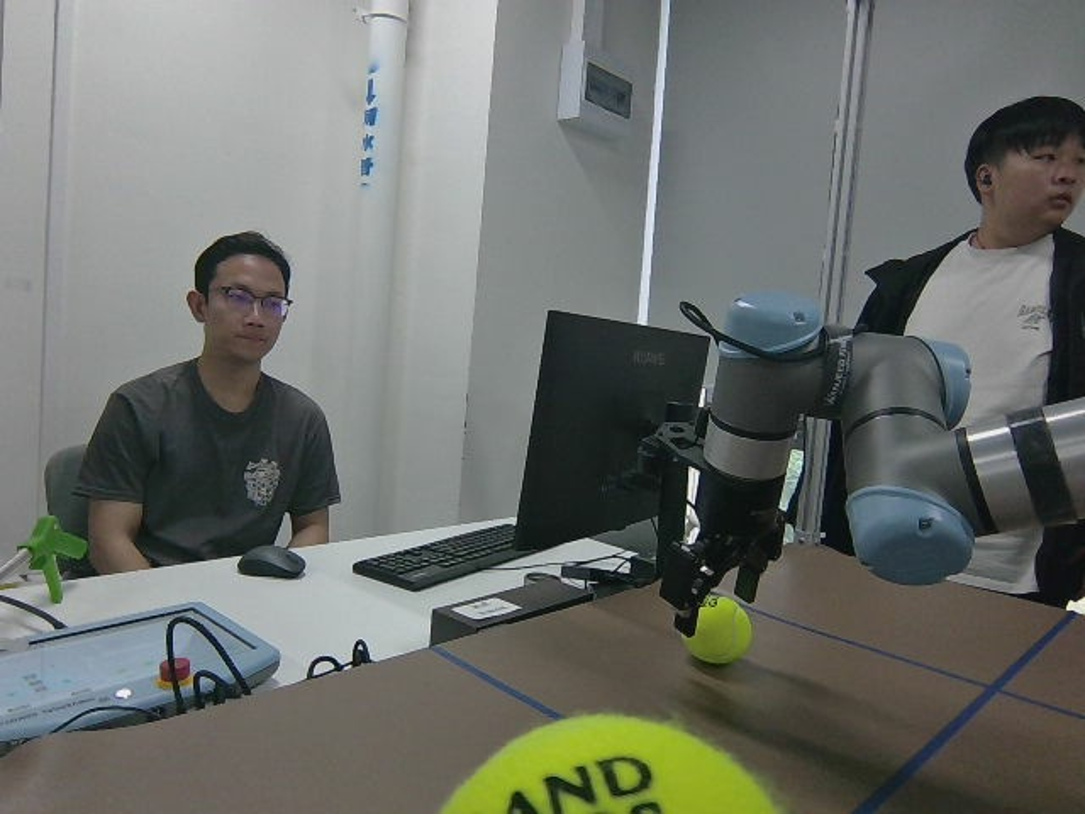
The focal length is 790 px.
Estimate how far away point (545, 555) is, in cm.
145.7
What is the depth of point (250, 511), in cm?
160.0
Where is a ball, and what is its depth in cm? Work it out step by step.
Position in the image: (721, 640)
Endpoints: (705, 661), (737, 605)
Span in pixels = √((737 - 705)² + (661 - 605)²) = 64 px
Actual span ≈ 6.3 cm
Depth = focal length · actual span / span in pixels = 790 · 6.3 / 64 = 77.8 cm
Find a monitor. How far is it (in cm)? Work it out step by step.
Position in the image: (612, 373)
Endpoints: (595, 536), (629, 324)
Span in pixels = √((629 - 595)² + (536 - 324)²) = 215 px
Actual span ≈ 31.4 cm
Depth = focal length · actual span / span in pixels = 790 · 31.4 / 215 = 115.4 cm
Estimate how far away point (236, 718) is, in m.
0.607
